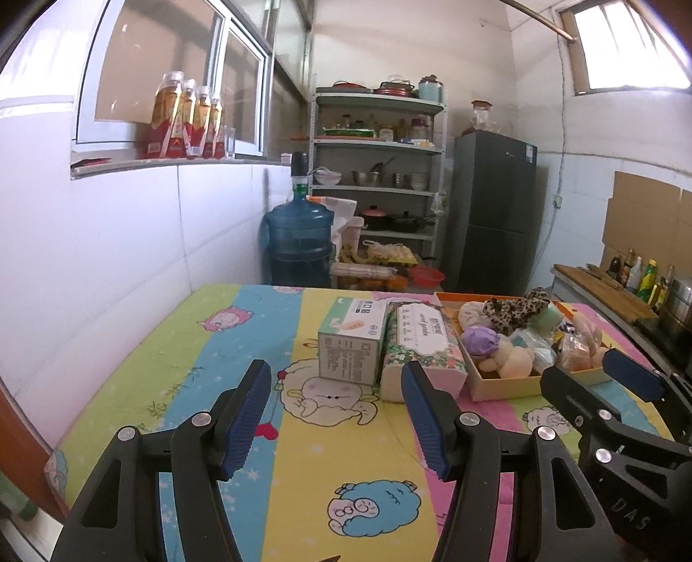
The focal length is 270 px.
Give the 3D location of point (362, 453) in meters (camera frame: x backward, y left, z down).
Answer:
(-0.209, -0.016, 0.153)

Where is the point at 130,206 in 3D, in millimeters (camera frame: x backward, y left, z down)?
(-315, 331, -121)

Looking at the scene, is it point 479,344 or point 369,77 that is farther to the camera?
point 369,77

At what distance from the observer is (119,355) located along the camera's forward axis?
289 mm

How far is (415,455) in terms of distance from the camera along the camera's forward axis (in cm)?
20.5

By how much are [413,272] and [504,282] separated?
3.849 ft

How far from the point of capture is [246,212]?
33.20 inches

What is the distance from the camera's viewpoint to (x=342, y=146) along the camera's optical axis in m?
2.016

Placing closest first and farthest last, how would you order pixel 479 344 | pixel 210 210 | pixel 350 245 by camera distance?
pixel 479 344, pixel 210 210, pixel 350 245

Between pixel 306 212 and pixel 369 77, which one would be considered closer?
pixel 306 212

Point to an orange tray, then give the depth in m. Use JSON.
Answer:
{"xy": [503, 387], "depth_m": 0.253}

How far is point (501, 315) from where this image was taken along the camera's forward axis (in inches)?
13.53

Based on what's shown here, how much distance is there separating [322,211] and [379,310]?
80.7cm

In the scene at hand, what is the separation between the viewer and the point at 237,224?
30.33 inches

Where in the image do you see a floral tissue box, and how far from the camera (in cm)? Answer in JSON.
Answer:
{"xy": [421, 340], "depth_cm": 27.7}

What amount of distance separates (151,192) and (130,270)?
139mm

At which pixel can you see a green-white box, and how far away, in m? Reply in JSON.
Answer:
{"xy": [353, 340], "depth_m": 0.272}

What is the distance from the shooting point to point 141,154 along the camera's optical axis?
0.367 metres

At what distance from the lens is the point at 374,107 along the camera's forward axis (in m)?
1.933

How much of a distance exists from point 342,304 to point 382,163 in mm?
2106
